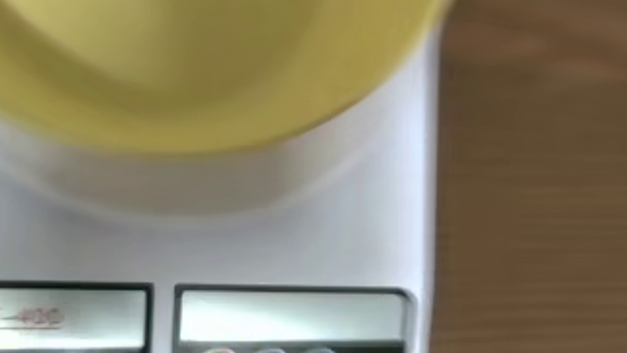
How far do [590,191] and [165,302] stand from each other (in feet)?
0.519

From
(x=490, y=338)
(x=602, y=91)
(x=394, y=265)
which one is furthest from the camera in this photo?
(x=602, y=91)

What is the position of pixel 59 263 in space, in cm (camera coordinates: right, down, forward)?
(-6.3, 2.2, 15.3)

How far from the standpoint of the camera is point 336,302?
0.176m

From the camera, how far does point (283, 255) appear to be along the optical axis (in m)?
0.172

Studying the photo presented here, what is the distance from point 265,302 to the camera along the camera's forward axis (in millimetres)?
170

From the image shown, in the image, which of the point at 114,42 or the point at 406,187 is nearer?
the point at 114,42

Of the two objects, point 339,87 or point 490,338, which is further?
point 490,338

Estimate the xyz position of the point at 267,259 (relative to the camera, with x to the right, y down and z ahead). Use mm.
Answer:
(-13, 23, 170)

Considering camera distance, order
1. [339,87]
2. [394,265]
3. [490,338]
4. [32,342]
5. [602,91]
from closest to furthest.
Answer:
1. [339,87]
2. [32,342]
3. [394,265]
4. [490,338]
5. [602,91]

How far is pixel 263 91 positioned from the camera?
0.491 ft

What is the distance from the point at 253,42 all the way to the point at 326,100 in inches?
1.58

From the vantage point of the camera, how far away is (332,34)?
0.507 ft

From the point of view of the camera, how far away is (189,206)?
6.40 inches

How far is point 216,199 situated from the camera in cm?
16.3

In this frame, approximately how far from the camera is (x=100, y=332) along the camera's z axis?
0.511 ft

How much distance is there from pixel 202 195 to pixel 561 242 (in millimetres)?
134

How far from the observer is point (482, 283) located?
0.216 meters

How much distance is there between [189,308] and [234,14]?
74mm

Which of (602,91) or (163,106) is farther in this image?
(602,91)

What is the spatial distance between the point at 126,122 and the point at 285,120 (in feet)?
0.099

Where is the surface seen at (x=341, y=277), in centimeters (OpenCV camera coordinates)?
(0.8, 2.8, 17.7)

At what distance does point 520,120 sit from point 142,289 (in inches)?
5.63
